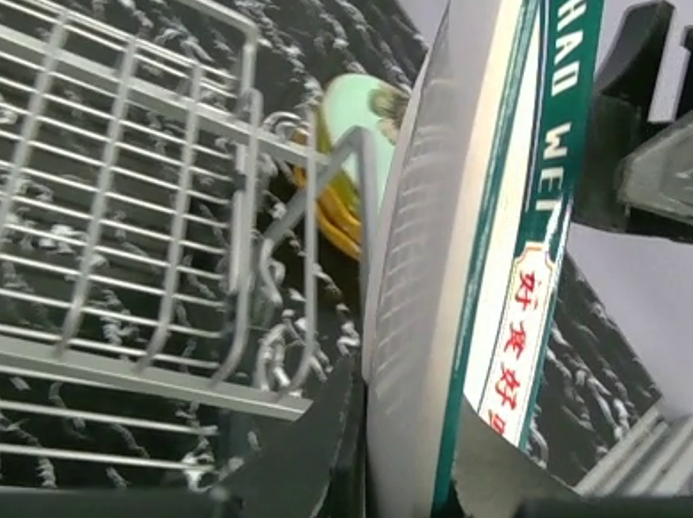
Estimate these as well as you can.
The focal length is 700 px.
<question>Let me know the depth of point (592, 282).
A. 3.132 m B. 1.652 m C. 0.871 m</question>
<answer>C</answer>
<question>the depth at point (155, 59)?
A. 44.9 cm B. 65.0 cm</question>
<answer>B</answer>
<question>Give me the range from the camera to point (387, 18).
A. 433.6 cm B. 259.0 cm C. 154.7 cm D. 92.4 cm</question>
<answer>D</answer>
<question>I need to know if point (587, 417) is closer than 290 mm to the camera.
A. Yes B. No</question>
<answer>B</answer>
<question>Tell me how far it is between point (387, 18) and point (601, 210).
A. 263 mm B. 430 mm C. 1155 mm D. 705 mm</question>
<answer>D</answer>
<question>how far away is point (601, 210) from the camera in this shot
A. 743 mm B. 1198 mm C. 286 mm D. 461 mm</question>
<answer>C</answer>
